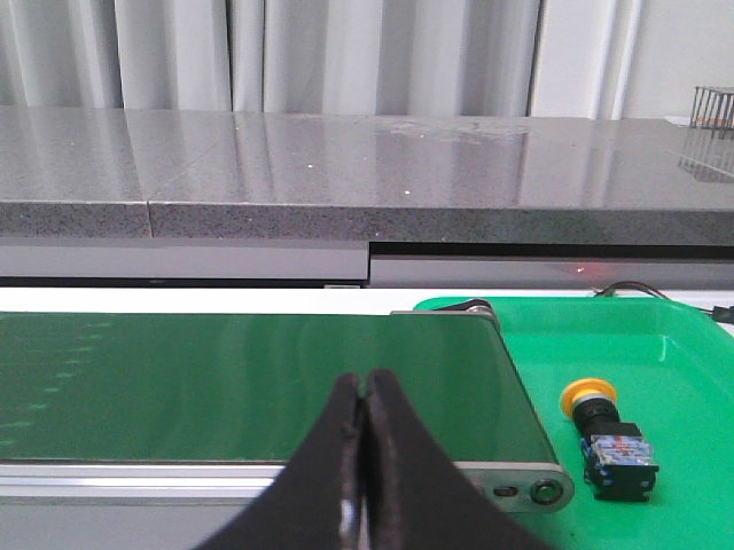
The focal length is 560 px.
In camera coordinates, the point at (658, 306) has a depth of 20 inches.
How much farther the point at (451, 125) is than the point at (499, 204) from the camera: 17 inches.
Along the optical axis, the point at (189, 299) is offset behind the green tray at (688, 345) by 4 inches.
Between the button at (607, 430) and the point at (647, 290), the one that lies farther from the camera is the point at (647, 290).
